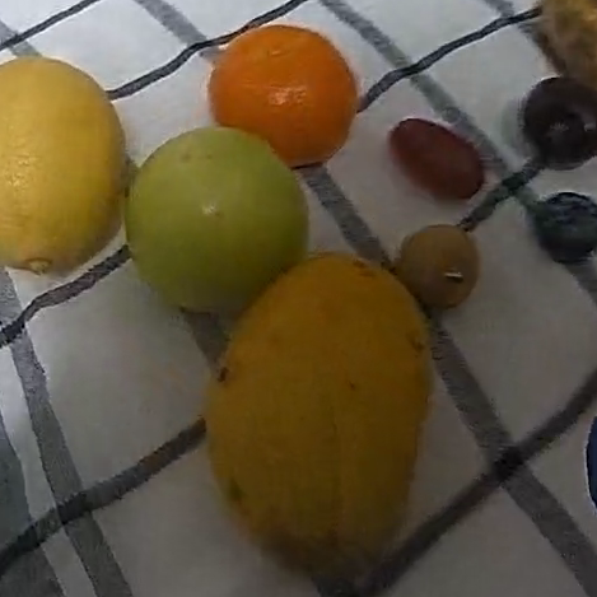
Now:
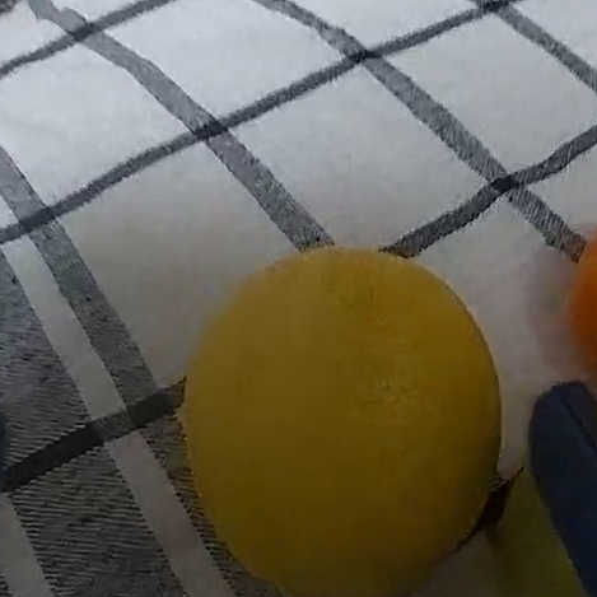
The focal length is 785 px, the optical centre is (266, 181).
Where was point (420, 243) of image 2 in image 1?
[135, 87]
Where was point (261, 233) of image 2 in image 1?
hidden
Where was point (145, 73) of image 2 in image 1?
out of view
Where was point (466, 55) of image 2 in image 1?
out of view
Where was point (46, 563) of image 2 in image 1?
out of view
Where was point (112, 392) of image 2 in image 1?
out of view
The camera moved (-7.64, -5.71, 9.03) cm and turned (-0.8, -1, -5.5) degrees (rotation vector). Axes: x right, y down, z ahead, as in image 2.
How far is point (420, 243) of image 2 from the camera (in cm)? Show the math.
In image 1: (135, 87)
Lens distortion: small
With the camera's turn undone = (135, 87) rotated by (0.8, 1, 5.5) degrees = (159, 65)
Shift in x = 159 - 420 = -261 px
Pixels from centre = 159 - 266 = -107 px
Depth = (focal length * move right - pixels from centre * move ahead) / shift = (785 * (-7.64) - (-107) * 9.03) / (-261) = (-5997.4 - (-966.21)) / (-261) = -5031.19 / (-261) = 19.3 cm
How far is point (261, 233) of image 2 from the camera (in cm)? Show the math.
In image 1: hidden, so can't triangulate
Depth ~ 19.2 cm
